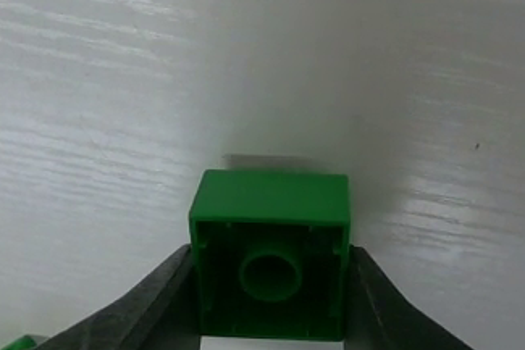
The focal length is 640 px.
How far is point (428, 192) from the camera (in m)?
0.147
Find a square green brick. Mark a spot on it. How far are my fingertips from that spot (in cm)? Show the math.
Where the fingertips would meet: at (272, 260), depth ≈ 14.9 cm
Square green brick: at (270, 231), depth ≈ 13.0 cm
Ahead = object depth - fingertip depth = 13.0 - 14.9 = -1.9 cm
Right of the fingertips ≈ 0.0 cm
Down from the fingertips ≈ -0.8 cm
Straight-line distance = sqrt(ahead^2 + right^2 + down^2) = sqrt((-1.9)^2 + 0.0^2 + (-0.8)^2) = 2.1 cm
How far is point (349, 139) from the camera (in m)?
0.141
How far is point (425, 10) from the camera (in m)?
0.127
